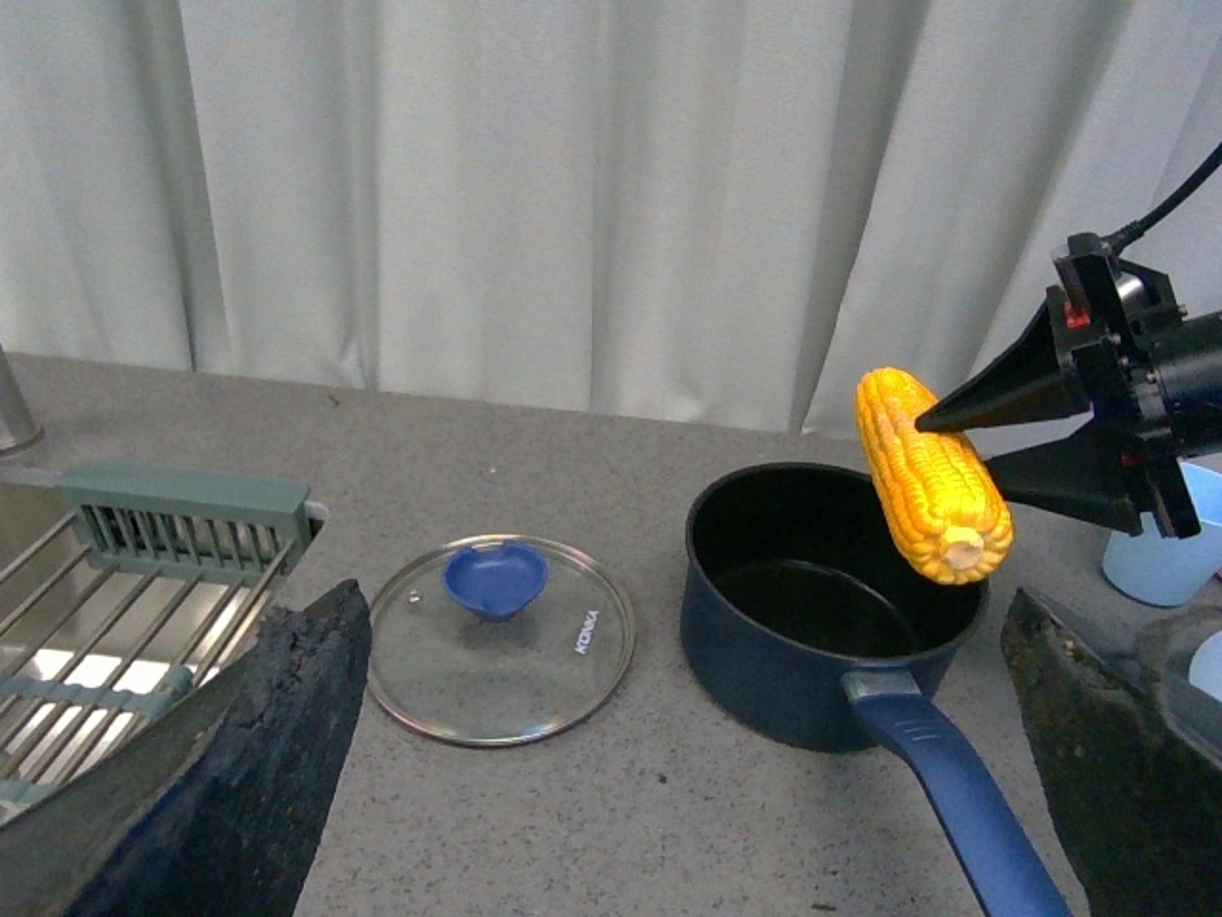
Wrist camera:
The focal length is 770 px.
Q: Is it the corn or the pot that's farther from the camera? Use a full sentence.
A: Between the corn and the pot, the greater distance from the camera belongs to the pot.
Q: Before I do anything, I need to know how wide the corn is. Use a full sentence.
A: A gripper closing on the corn needs an opening of about 45 mm.
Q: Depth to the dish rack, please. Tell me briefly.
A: The depth of the dish rack is 593 mm.
